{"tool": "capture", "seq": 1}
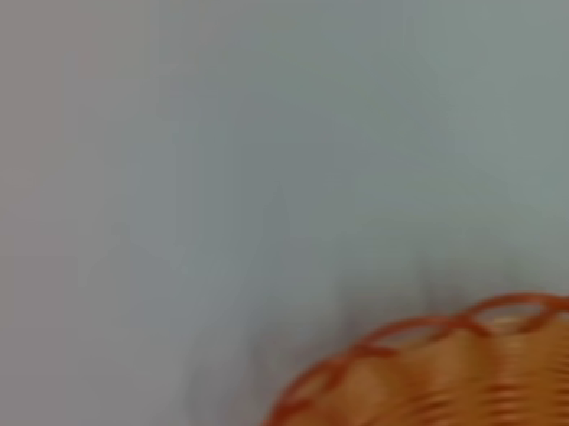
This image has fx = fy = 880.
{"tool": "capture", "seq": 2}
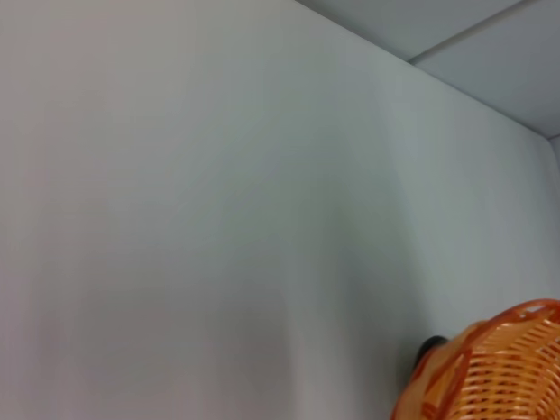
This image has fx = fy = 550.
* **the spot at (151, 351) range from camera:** 22.4 centimetres
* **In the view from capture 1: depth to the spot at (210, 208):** 26.7 centimetres
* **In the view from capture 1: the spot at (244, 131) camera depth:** 27.1 centimetres
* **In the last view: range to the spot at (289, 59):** 32.9 centimetres
